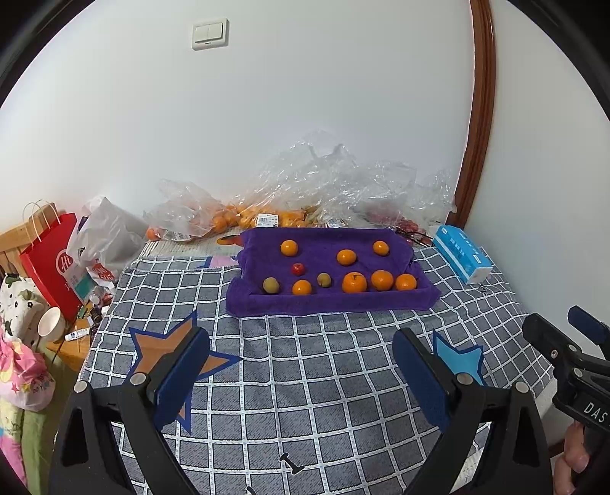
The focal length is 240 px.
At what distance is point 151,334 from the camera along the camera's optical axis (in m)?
0.306

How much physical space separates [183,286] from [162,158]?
14.63 inches

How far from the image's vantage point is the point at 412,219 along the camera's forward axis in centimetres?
59.9

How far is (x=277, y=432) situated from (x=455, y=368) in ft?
0.912

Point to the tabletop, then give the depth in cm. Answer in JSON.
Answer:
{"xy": [305, 366], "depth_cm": 29.7}

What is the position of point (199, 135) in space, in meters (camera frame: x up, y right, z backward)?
(0.325, -0.257, -0.486)

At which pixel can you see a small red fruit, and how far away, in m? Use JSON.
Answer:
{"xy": [297, 269], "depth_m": 0.430}

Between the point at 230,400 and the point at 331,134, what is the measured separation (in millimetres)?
604

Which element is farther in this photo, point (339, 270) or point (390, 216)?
point (390, 216)

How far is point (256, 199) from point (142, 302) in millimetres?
349

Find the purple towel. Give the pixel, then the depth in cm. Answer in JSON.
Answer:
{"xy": [336, 301], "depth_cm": 36.4}

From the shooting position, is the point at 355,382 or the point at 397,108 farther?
the point at 397,108

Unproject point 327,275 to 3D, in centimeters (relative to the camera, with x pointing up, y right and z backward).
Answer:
(-2.1, 4.7, -41.6)

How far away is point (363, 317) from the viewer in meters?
0.373

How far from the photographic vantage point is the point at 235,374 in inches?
10.80

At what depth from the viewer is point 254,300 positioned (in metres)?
0.346

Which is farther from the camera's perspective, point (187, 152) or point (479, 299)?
point (187, 152)

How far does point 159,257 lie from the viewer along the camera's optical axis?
44.7cm

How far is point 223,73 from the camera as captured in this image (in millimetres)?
396

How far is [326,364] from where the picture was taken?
11.84 inches
